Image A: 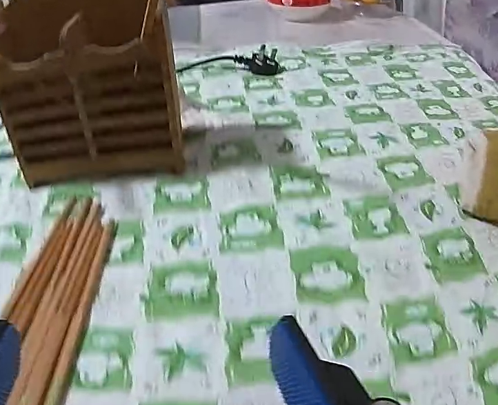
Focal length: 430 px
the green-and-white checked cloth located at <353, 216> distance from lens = 30.3 centimeters
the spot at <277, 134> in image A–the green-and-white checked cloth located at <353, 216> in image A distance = 12.0 centimeters
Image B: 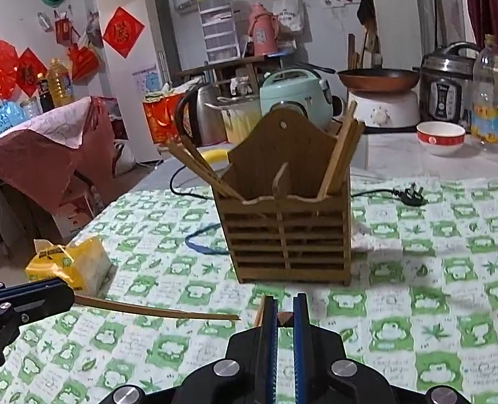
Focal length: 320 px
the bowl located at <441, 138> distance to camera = 60.6 centimeters
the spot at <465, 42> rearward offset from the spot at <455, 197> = 26.0 centimeters
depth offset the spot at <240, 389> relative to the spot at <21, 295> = -7.7 centimeters
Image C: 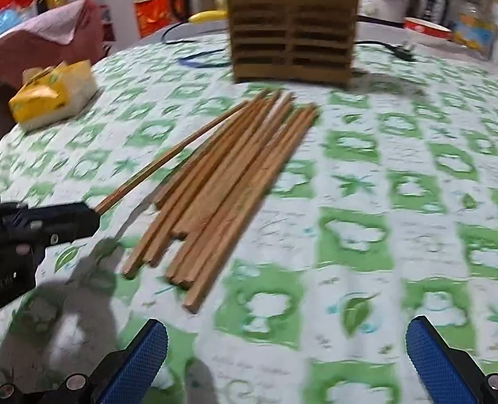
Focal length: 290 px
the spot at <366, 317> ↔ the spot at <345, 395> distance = 4.1 centimeters
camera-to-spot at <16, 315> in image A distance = 23.2 centimeters
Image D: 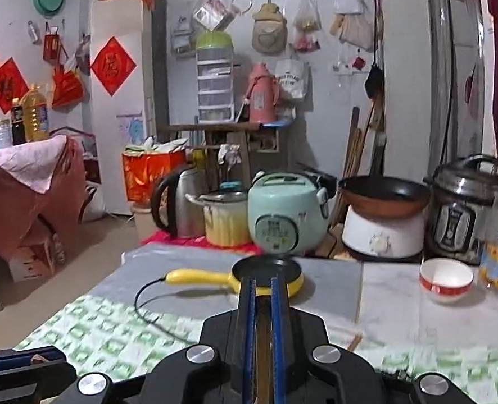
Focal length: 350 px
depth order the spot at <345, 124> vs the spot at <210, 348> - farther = the spot at <345, 124>
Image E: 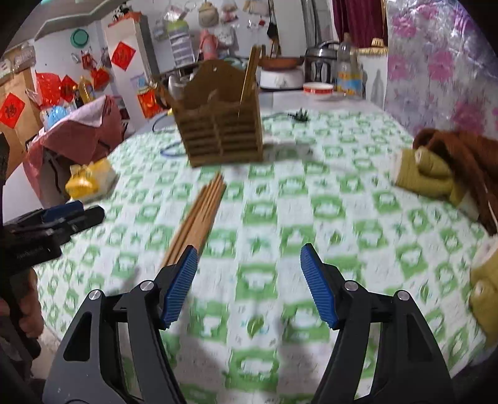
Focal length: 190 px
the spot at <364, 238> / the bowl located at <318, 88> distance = 60.1 centimeters
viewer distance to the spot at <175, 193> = 31.5 centimeters
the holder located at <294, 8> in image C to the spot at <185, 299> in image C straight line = 29.7 centimeters
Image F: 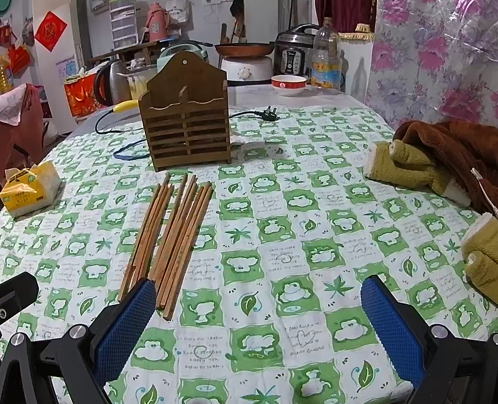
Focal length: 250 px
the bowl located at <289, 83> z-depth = 74.0 centimeters
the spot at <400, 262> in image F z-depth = 24.7 centimeters
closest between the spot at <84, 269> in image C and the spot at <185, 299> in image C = the spot at <185, 299> in image C
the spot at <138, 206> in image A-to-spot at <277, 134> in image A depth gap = 6.8 centimeters
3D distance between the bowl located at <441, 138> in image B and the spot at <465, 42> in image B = 42.4 centimeters
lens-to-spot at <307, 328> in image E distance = 14.0 centimeters
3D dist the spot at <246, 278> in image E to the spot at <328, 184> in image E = 18.4 centimeters
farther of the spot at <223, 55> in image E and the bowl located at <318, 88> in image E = the spot at <223, 55> in image E
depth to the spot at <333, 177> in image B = 29.3 centimeters
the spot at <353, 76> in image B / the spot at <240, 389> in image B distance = 88.2 centimeters
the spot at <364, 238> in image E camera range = 19.6 centimeters
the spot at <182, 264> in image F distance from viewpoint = 26.6 centimeters
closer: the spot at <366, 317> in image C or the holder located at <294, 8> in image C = the spot at <366, 317> in image C
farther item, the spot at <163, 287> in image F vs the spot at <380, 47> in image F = the spot at <380, 47> in image F
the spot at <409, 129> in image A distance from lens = 39.6 centimeters
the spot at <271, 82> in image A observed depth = 47.9 centimeters
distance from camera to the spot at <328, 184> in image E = 27.3 centimeters
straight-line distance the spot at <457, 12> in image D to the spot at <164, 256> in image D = 225.1 centimeters
